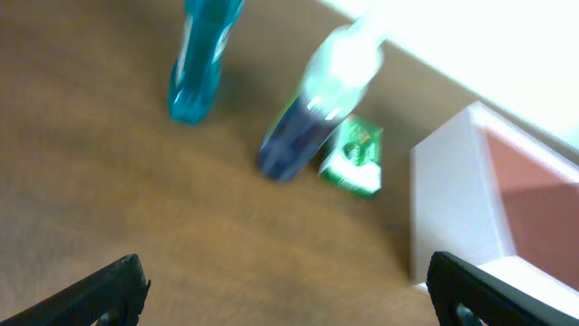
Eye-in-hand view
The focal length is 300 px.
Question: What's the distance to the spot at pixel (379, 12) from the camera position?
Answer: 0.184 m

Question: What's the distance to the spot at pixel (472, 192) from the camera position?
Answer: 0.259 m

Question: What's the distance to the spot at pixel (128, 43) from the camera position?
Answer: 0.286 m

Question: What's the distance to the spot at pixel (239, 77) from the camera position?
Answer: 0.327 m

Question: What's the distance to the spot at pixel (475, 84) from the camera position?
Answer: 0.610 m

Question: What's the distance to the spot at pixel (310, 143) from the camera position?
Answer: 0.231 m

